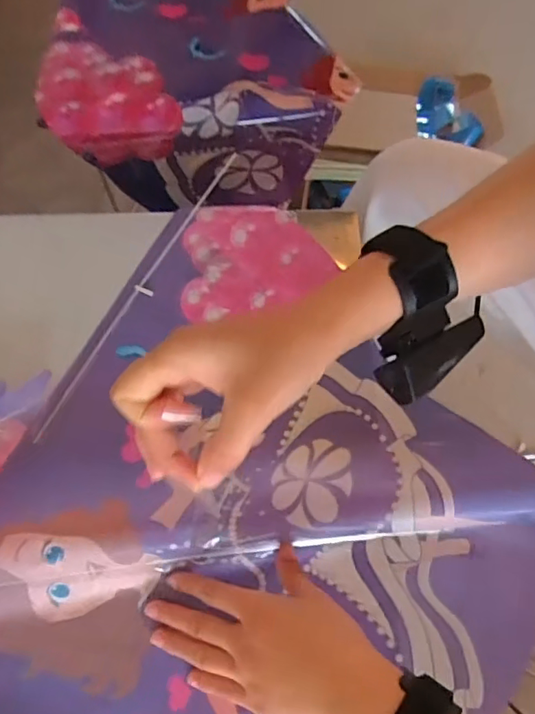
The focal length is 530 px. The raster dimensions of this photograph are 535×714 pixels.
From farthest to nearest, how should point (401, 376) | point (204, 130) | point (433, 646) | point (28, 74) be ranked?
point (28, 74) > point (204, 130) > point (433, 646) > point (401, 376)

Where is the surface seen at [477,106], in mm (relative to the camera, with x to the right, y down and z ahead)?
(521, -616, 1337)

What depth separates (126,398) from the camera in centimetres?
27.4

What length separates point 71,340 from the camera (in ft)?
1.69

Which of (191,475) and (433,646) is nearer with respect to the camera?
(191,475)

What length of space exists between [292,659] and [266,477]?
0.446 feet

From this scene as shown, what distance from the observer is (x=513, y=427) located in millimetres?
998

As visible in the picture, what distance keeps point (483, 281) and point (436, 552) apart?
0.23m

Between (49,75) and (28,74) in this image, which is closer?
(49,75)

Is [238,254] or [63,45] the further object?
[63,45]

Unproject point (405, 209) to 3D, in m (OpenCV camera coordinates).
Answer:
(0.141, -0.148, 0.545)

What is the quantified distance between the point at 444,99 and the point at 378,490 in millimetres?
1183

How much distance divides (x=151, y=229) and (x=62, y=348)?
0.485 ft

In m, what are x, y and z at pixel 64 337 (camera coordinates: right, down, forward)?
(-0.192, -0.017, 0.516)

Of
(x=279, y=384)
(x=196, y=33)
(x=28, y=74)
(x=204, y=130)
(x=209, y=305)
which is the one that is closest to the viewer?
(x=279, y=384)

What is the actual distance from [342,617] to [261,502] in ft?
0.33

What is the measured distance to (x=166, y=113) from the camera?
2.228 feet

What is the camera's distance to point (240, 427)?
265 millimetres

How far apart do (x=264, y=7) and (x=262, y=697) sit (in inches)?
32.45

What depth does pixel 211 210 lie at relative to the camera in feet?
1.85

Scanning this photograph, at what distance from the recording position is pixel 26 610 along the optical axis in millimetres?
408

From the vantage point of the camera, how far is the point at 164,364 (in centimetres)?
26.7

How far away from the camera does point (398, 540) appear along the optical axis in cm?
42.2
